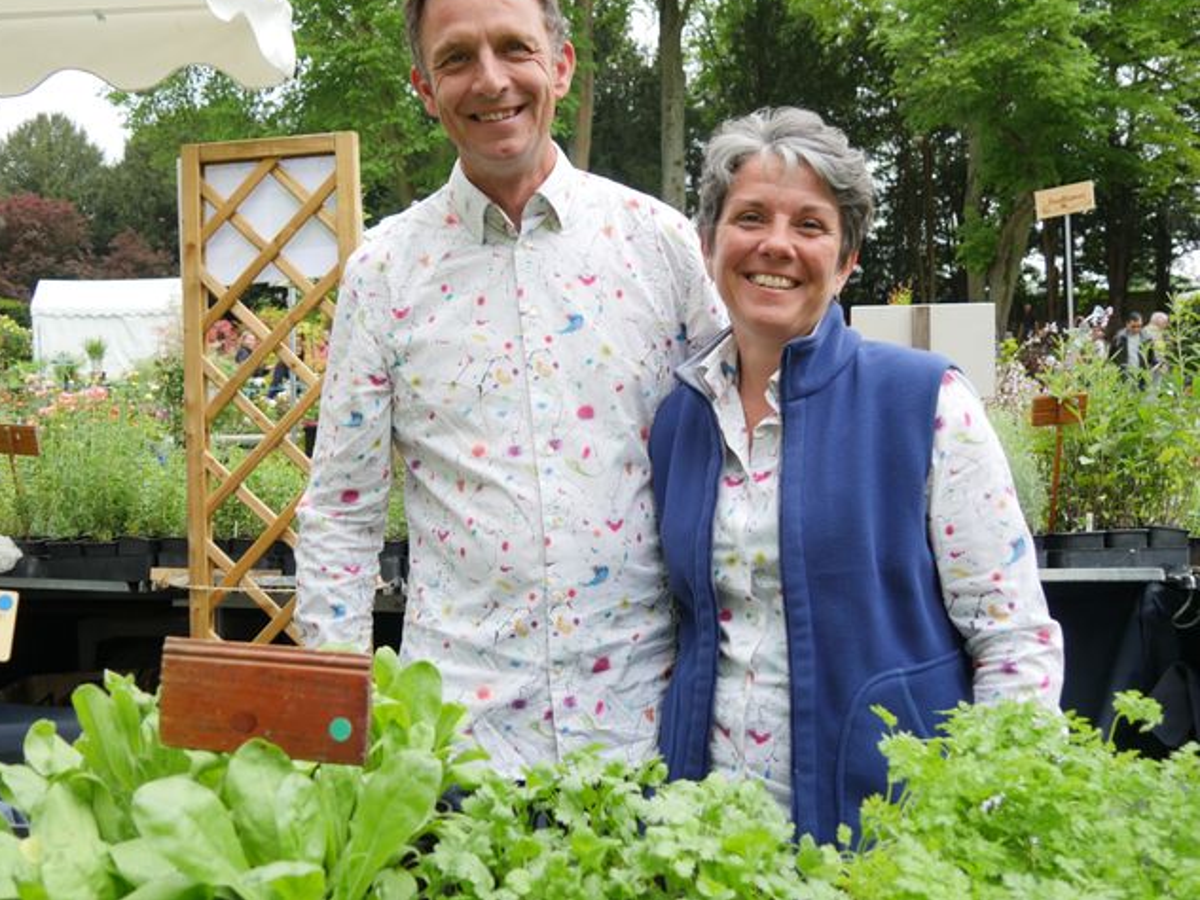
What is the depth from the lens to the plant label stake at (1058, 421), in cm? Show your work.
Opposite edges: (1052, 394), (1052, 533)
True size parallel to the image plane ≈ 34.2 cm
Size in pixels = 533 - 394 = 139 px
Focal length ≈ 1220 px
Depth = focal length · true size / size in pixels = 1220 · 34.2 / 139 = 300.2 cm
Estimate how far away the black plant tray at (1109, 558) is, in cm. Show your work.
Opposite edges: (1046, 562), (1189, 558)
True size parallel to the image plane ≈ 35.8 cm
Size in pixels = √((1189 - 1046)² + (562 - 558)²) = 143 px
Depth = focal length · true size / size in pixels = 1220 · 35.8 / 143 = 305.4 cm
